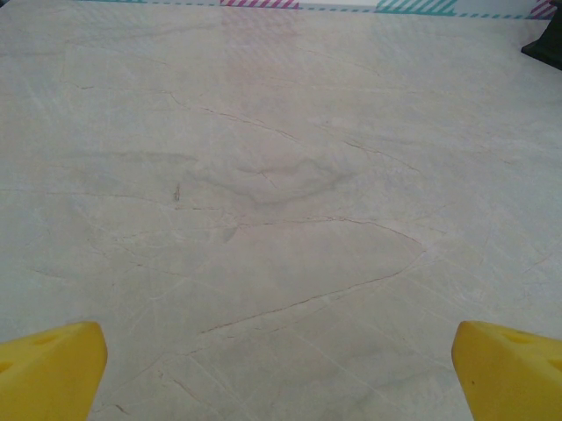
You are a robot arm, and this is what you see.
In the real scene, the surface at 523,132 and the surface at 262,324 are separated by 230 mm, point to point.
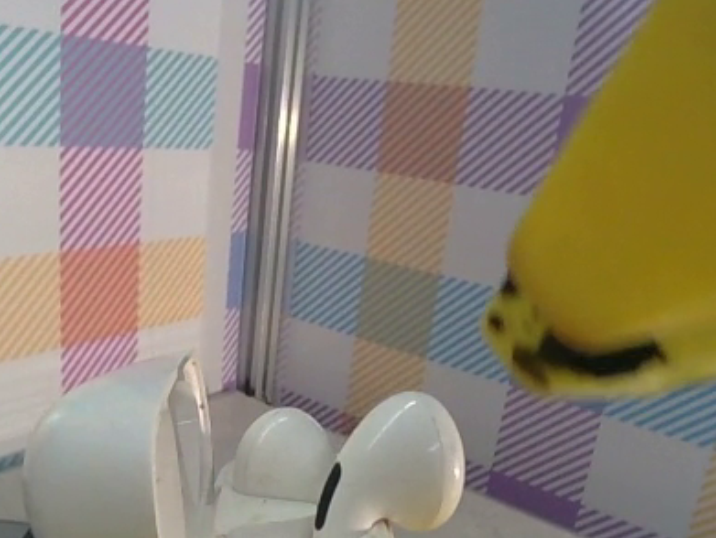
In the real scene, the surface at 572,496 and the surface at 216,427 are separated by 339 mm, point to point.
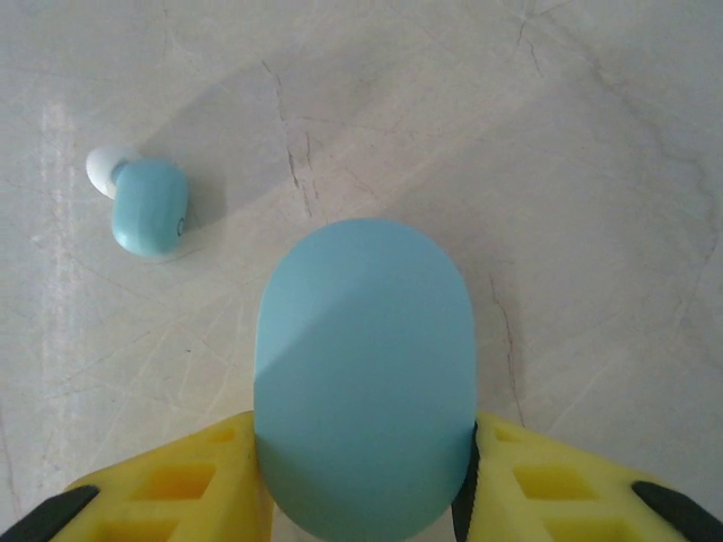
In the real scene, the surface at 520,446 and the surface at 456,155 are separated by 67 mm, point to point.
